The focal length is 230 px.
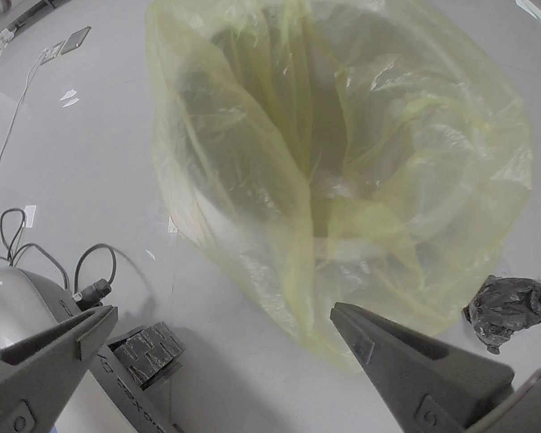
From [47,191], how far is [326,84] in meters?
0.64

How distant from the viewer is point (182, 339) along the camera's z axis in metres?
0.33

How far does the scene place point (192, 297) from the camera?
0.34m

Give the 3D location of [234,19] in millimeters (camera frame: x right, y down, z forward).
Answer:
(-25, -173, 163)

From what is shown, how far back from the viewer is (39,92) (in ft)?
1.69

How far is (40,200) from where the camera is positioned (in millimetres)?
405

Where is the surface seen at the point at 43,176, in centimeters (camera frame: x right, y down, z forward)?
(-58.5, -9.4, 42.1)

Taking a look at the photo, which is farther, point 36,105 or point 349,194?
point 36,105

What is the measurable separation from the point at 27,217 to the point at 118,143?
339mm

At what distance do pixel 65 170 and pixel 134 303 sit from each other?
0.38 meters

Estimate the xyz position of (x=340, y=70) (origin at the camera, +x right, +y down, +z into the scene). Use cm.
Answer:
(7.5, -14.2, 20.7)

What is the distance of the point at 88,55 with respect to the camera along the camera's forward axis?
1.722 ft

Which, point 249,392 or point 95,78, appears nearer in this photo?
point 249,392

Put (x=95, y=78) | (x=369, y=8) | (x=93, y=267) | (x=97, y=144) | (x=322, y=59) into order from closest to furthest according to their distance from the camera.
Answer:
(x=369, y=8)
(x=322, y=59)
(x=93, y=267)
(x=97, y=144)
(x=95, y=78)

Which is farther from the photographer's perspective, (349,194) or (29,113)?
(29,113)

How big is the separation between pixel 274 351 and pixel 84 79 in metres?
0.86

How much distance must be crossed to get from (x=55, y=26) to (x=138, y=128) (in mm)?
1202

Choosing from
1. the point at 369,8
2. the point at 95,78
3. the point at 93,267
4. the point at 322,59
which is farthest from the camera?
the point at 95,78

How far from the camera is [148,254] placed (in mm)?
363

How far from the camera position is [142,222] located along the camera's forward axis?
0.38 m

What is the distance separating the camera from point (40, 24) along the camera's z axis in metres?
0.72

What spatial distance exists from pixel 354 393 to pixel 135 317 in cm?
36.8

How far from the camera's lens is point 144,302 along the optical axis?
34.5 centimetres
